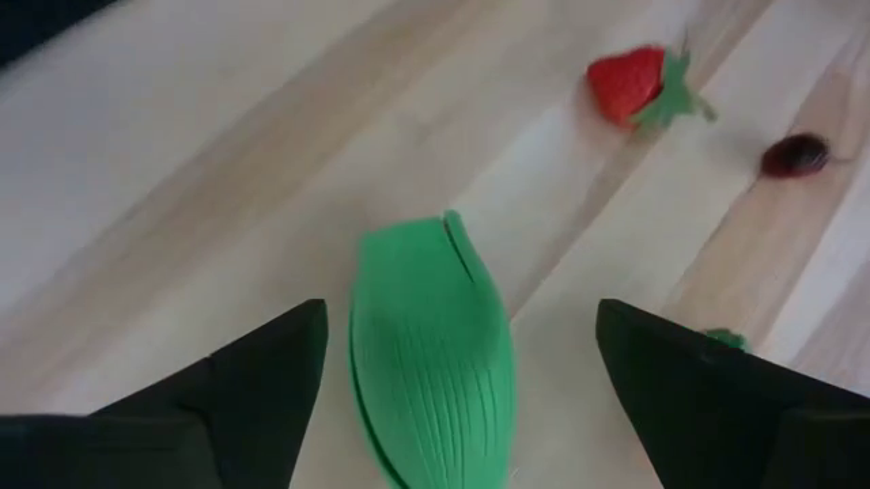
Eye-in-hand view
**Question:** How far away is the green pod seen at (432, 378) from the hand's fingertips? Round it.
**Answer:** 2 cm

